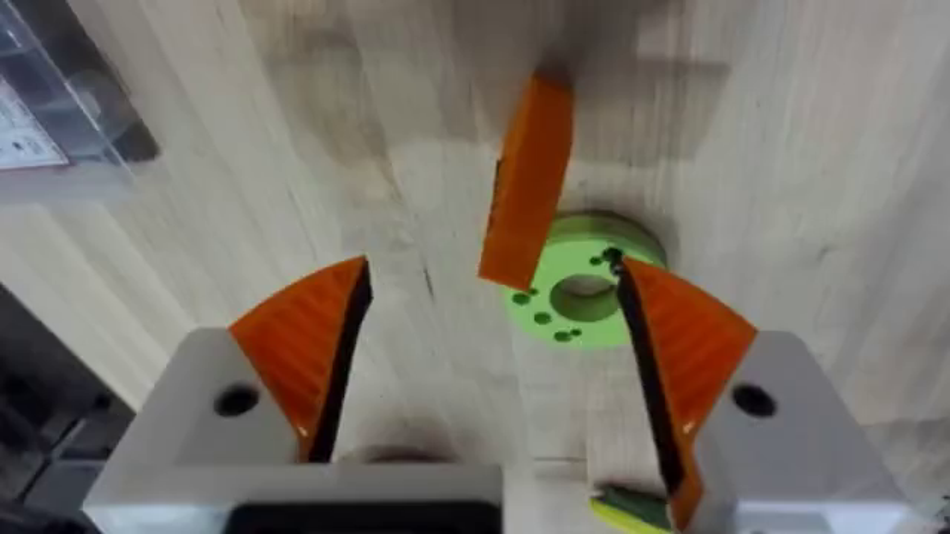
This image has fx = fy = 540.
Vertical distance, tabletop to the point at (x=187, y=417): 0.184 m.
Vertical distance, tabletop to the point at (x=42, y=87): 0.031 m.
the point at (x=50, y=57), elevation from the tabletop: 0.025 m.
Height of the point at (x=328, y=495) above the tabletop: 0.195 m.
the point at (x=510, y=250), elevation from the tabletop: 0.083 m.
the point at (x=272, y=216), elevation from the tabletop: 0.000 m.
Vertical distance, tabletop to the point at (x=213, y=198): 0.000 m.
